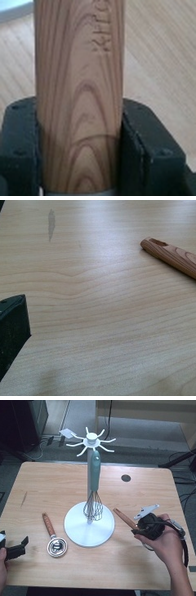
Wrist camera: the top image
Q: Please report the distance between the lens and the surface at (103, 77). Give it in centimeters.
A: The depth is 8.9 cm.
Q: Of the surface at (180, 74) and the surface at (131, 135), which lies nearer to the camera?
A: The surface at (131, 135) is the nearer one.
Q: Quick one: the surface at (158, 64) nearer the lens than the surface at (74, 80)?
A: no
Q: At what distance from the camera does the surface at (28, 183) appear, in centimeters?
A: 7.5 cm, roughly.
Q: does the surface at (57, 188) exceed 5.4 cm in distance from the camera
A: yes
